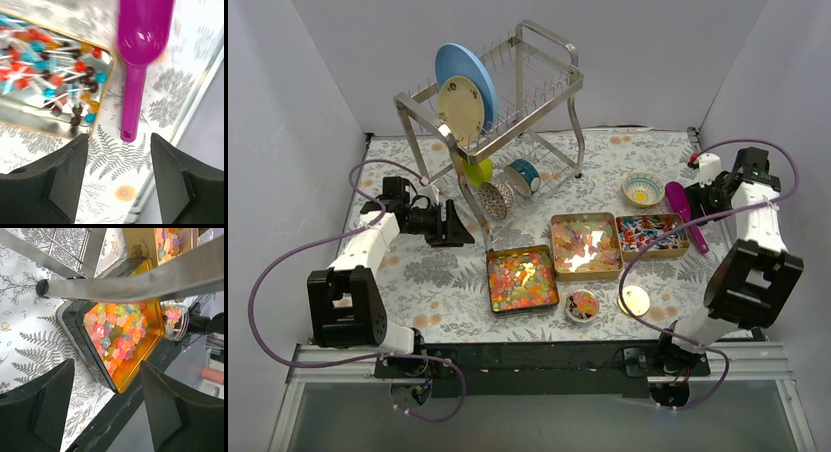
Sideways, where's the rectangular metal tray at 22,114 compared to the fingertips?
0.137 m left.
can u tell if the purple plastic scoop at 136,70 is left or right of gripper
Right.
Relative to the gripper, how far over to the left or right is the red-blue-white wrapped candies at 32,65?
0.107 m left.
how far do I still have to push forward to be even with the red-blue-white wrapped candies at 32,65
0.107 m.
